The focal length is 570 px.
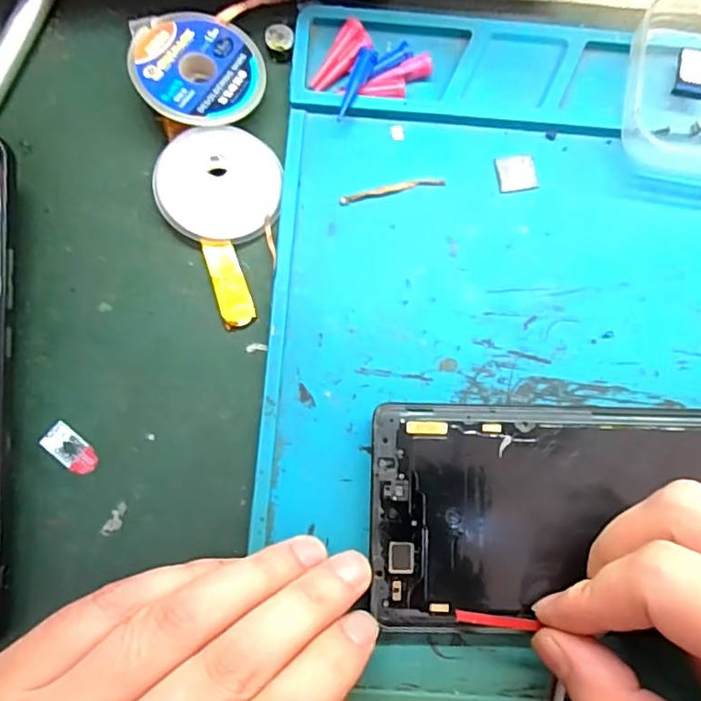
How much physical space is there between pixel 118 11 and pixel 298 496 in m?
0.196

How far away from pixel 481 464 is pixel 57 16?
0.227 m

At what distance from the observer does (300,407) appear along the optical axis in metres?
0.197

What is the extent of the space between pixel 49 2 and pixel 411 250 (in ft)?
0.529

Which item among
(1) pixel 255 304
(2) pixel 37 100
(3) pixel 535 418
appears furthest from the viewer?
(2) pixel 37 100

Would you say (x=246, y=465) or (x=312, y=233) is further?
(x=312, y=233)

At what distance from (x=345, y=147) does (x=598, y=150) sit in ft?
0.310

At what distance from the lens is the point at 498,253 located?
0.211m

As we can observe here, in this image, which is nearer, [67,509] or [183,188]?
[67,509]

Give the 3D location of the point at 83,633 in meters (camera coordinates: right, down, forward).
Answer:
(-0.068, 0.073, 0.141)

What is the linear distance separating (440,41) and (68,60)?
0.139 m

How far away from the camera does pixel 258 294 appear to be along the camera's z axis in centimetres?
20.9

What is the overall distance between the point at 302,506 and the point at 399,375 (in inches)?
2.21

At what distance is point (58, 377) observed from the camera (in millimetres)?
204

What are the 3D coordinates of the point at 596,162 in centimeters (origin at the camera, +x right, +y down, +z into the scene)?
(9.2, -6.8, 21.8)

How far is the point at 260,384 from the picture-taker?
0.200m

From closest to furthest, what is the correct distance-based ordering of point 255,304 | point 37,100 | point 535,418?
point 535,418 → point 255,304 → point 37,100

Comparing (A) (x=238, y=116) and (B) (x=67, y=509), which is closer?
(B) (x=67, y=509)

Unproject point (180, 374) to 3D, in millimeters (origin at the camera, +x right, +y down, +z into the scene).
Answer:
(-60, 10, 205)

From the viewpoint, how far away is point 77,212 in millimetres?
220

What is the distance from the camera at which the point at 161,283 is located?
214mm

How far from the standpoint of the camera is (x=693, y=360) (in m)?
0.197

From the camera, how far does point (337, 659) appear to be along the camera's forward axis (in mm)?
146
